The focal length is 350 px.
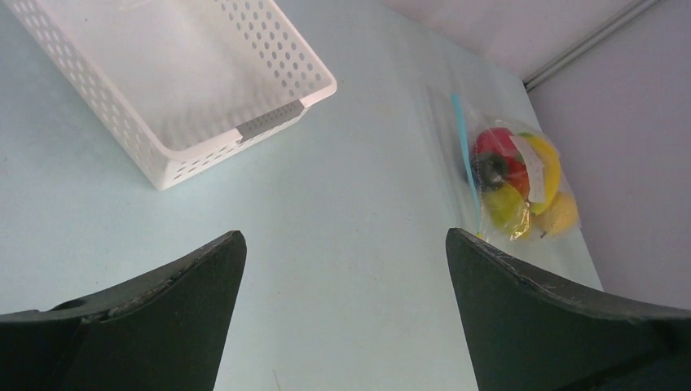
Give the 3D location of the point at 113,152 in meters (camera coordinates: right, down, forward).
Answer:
(-0.211, -0.039, 0.312)

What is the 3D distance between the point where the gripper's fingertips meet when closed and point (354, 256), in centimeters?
26.2

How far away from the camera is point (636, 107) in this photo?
29.56 inches

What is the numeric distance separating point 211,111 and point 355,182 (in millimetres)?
190

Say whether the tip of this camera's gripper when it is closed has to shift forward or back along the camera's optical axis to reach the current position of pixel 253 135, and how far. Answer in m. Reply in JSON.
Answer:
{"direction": "forward", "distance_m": 0.163}

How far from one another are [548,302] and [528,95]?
37.94 inches

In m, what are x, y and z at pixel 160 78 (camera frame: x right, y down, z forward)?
(-0.197, -0.123, 0.365)

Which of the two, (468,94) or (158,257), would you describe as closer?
(158,257)

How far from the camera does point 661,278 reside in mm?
678

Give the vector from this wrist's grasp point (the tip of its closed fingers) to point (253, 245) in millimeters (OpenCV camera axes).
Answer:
(-92, 30, 198)

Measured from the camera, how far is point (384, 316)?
0.394 metres

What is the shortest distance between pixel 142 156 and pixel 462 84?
62.5 centimetres

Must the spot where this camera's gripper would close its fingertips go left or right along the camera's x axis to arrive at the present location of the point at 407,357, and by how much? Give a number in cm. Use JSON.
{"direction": "right", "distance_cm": 6.7}

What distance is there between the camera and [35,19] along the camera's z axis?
0.288m

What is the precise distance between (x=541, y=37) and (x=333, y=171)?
0.694 meters

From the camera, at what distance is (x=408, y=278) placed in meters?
0.437

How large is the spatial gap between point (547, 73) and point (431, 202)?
2.152 feet

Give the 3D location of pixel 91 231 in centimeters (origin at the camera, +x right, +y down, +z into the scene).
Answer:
(-20.6, 2.9, 27.9)

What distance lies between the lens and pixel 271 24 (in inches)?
15.53

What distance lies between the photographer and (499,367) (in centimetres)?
9.8

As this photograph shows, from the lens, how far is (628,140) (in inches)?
29.74

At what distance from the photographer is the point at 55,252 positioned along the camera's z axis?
0.262m

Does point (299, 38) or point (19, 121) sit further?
point (299, 38)

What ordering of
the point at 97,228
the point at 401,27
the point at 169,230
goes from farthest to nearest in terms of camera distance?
the point at 401,27 > the point at 169,230 > the point at 97,228

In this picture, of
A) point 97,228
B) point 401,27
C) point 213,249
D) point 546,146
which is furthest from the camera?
point 401,27

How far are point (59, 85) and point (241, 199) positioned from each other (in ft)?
0.617
